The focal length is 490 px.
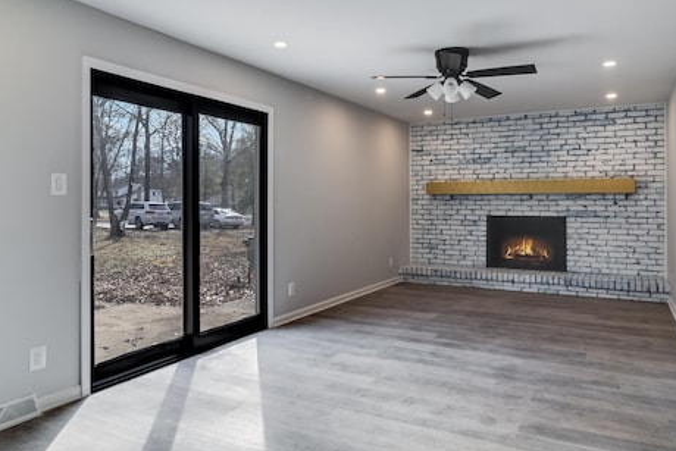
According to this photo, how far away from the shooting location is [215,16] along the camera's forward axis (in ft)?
11.2

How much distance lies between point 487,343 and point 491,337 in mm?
211

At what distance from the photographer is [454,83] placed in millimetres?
3985

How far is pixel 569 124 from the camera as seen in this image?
6658 millimetres

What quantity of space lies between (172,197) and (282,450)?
2272 mm

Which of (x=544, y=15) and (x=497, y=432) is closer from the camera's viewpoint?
(x=497, y=432)

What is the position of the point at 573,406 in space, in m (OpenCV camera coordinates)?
(1.45, 1.10, 2.97)

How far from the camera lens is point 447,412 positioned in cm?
295

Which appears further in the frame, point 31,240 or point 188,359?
point 188,359

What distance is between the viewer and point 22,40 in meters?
2.94

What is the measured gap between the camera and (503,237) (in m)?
7.24

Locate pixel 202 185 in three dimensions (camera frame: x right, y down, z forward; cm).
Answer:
(-116, -35, 425)

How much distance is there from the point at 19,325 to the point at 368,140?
4.64 m

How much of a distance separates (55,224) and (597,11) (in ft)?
12.4

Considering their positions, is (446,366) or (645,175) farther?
(645,175)

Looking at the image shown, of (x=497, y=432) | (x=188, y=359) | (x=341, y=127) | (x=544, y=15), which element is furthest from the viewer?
(x=341, y=127)

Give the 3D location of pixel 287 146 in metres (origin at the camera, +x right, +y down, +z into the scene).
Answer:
(-0.52, -0.84, 5.13)

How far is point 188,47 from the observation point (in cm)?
400

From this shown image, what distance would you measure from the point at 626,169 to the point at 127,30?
6095 millimetres

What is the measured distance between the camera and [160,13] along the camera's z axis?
3.36 meters

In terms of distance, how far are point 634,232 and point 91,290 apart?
6.35 metres

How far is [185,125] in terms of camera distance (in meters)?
4.09

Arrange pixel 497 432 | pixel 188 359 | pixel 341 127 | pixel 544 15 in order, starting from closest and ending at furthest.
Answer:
pixel 497 432 < pixel 544 15 < pixel 188 359 < pixel 341 127
